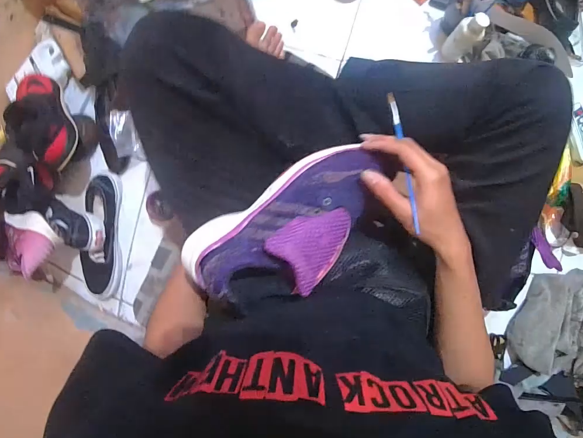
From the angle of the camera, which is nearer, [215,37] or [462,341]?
[215,37]

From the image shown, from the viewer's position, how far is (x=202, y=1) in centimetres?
46.5

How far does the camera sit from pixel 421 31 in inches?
24.52

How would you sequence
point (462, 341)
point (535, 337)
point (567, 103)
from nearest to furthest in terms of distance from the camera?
point (567, 103)
point (462, 341)
point (535, 337)

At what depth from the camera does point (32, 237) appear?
0.530m

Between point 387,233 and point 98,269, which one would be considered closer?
point 387,233

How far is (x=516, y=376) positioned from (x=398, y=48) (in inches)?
28.45

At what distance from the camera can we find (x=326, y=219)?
0.378 metres

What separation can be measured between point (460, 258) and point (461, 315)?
0.076 m

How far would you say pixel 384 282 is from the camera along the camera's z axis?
39.7 cm

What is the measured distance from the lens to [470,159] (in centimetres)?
38.7

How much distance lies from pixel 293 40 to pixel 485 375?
0.673 metres

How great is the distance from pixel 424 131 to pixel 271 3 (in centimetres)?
45.4

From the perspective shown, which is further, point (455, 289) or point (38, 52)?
point (38, 52)

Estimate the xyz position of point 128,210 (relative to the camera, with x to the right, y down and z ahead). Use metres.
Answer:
(-0.334, -0.009, 0.684)

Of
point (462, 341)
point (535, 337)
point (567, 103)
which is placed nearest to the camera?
point (567, 103)

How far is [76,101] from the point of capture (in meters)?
0.675

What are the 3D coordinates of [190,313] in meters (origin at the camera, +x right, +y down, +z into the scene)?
(-0.139, 0.133, 0.471)

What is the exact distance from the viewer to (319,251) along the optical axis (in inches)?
14.44

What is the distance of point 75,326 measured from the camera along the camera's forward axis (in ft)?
1.790

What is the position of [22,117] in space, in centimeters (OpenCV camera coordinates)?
(-45.3, -14.8, 45.7)

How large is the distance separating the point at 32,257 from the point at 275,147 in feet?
1.593

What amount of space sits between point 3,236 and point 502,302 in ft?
3.137
